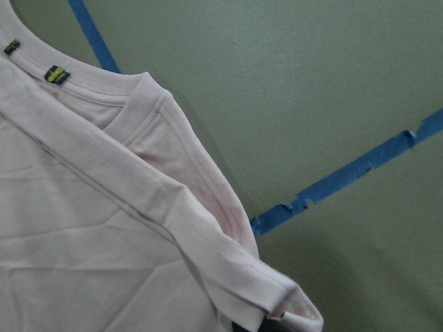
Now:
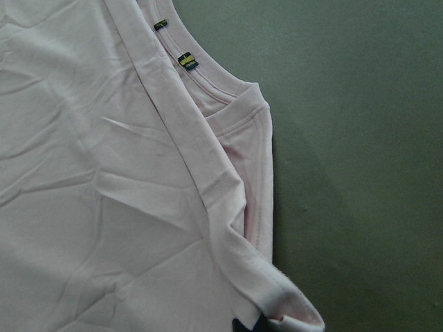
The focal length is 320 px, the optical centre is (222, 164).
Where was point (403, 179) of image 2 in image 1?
out of view
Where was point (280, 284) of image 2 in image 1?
moved
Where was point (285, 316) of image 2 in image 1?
moved
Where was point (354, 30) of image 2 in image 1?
out of view
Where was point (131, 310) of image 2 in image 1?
out of view
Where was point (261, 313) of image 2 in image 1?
moved
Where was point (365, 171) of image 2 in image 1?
out of view
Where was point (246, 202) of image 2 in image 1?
moved
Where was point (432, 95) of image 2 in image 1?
out of view
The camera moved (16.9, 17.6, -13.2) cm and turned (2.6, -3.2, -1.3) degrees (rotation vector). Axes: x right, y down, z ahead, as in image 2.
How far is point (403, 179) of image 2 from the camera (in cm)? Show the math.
Match in image 1: out of view, so can't triangulate
Depth by eye ≈ 20.7 cm
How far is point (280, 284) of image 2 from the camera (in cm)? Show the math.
Match in image 1: it moved, so can't triangulate
Depth by eye ≈ 14.6 cm
